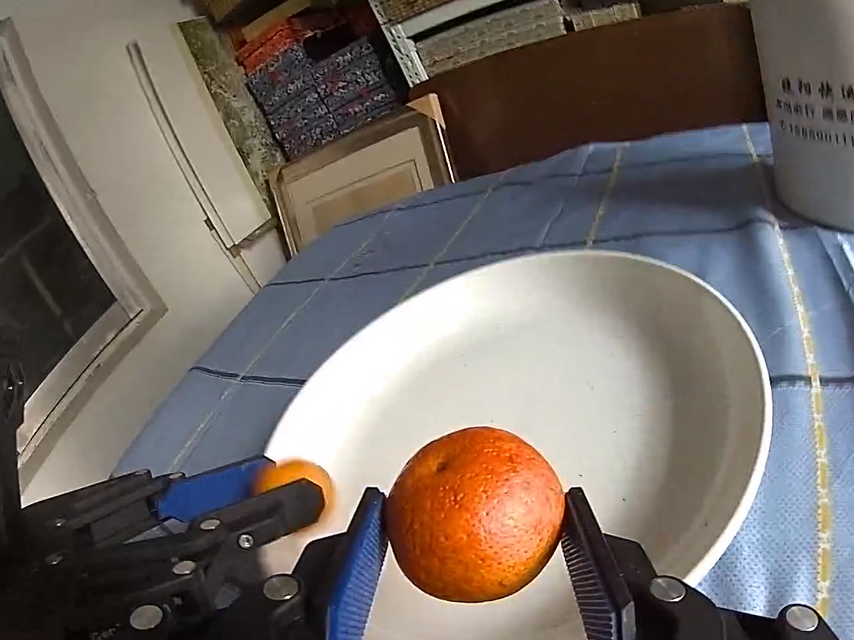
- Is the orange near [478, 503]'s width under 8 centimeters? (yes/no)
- yes
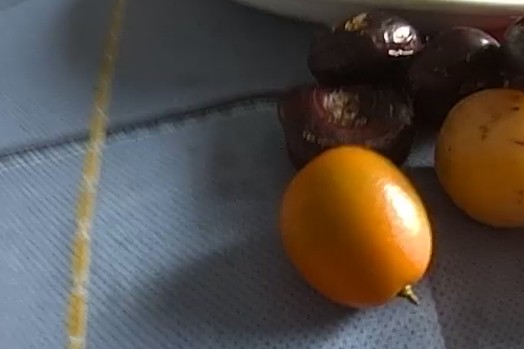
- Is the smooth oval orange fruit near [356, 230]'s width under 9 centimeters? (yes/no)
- yes
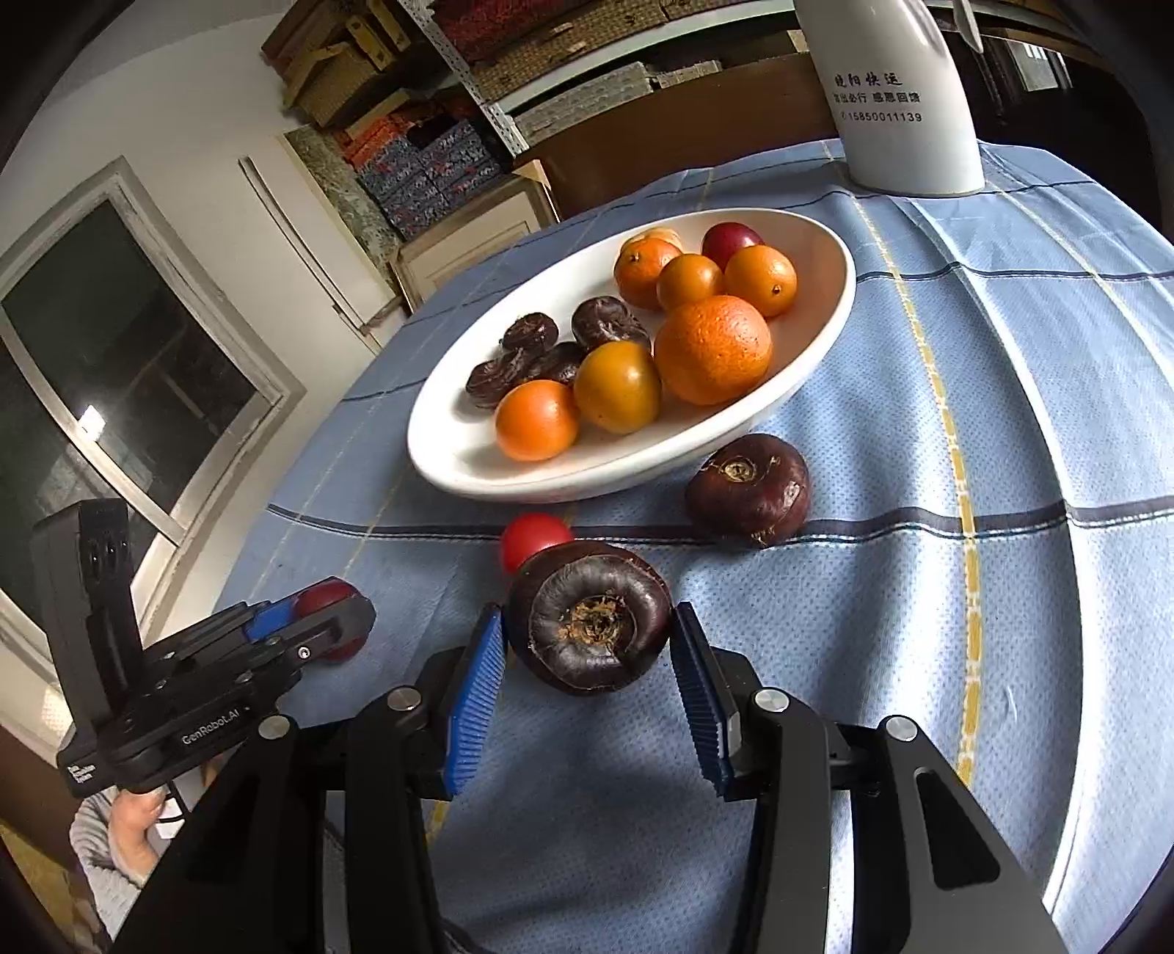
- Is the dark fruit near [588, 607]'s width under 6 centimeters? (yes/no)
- yes
